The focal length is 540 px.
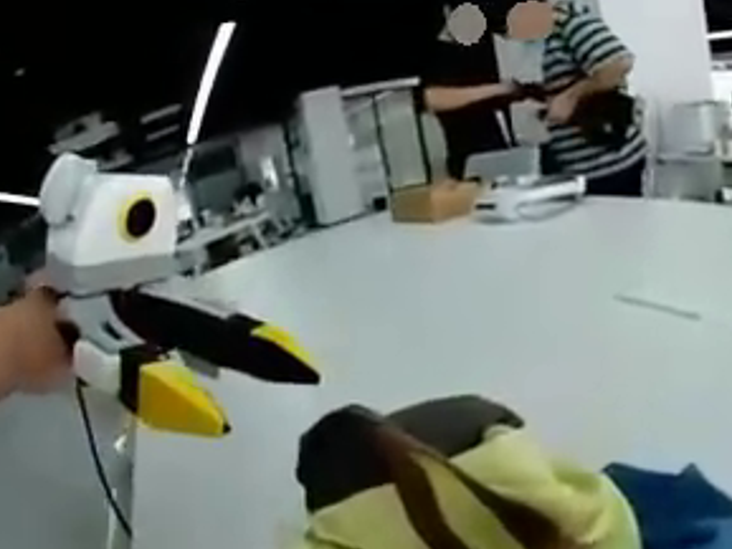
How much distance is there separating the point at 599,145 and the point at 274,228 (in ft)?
15.088

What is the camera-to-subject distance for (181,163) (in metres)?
5.978

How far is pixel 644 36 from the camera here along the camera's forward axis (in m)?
2.660

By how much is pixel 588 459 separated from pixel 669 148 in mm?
2717

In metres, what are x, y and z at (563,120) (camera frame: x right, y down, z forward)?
(0.591, -0.517, 1.596)

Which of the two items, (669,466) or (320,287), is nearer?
(669,466)

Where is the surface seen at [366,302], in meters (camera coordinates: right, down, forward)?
(0.000, 0.043, 0.844)

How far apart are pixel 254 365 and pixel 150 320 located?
81 mm

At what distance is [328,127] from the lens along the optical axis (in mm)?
5947

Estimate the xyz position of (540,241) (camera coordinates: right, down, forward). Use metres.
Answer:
(0.319, -0.066, 0.961)

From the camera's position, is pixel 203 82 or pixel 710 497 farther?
pixel 203 82

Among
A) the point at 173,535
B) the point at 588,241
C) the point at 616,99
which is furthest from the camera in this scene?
the point at 616,99

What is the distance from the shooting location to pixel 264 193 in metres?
6.037

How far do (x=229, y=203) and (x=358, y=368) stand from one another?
18.662 feet

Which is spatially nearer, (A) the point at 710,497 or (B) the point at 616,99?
(A) the point at 710,497

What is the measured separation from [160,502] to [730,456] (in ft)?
1.473

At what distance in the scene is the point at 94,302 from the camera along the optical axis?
28.9 cm

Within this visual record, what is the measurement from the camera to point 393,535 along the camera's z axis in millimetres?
240

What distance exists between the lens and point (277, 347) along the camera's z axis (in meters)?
0.273

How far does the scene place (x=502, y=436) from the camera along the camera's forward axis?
0.255m

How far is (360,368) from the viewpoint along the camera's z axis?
57.3 cm

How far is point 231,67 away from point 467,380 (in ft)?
19.335

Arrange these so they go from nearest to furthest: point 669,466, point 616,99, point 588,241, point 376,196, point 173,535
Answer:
point 669,466 → point 173,535 → point 588,241 → point 616,99 → point 376,196
